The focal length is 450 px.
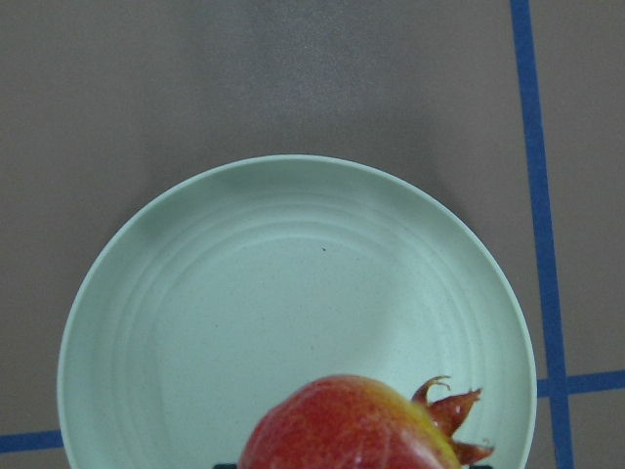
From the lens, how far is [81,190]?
0.803 feet

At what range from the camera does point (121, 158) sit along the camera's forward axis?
0.800ft

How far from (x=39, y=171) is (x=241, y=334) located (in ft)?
0.464

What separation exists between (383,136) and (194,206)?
0.346 ft

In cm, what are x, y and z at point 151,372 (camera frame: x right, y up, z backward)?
(-8.4, -7.3, -23.6)

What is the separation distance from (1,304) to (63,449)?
0.287 feet

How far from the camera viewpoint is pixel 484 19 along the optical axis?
240 mm

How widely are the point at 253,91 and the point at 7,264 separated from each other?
0.540 ft

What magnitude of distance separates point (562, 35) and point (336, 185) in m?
0.147

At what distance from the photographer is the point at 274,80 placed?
0.795 feet

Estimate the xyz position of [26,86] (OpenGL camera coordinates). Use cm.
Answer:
(-15.5, 7.9, -24.4)

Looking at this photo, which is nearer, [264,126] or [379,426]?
[379,426]

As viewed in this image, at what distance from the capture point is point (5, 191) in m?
0.245

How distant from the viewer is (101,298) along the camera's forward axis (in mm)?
219

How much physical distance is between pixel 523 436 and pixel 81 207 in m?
0.257

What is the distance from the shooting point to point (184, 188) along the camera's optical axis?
0.698ft

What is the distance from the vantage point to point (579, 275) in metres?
0.243

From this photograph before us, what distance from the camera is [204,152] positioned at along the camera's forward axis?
0.243 m

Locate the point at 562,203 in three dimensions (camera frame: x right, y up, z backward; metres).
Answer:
(0.135, 0.016, -0.242)
